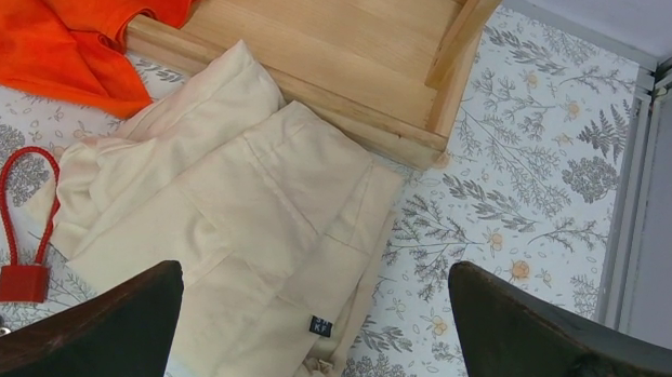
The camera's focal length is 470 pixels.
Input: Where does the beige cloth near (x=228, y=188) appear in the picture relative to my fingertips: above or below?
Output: Above.
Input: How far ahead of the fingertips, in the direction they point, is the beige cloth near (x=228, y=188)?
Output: 17.1 centimetres.
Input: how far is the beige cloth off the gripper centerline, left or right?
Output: Left: 7.0 centimetres.
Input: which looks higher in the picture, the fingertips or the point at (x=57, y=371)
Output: The fingertips.
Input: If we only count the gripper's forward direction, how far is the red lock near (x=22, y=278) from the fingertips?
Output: 12.2 centimetres.
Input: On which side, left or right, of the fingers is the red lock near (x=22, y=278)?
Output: Left.
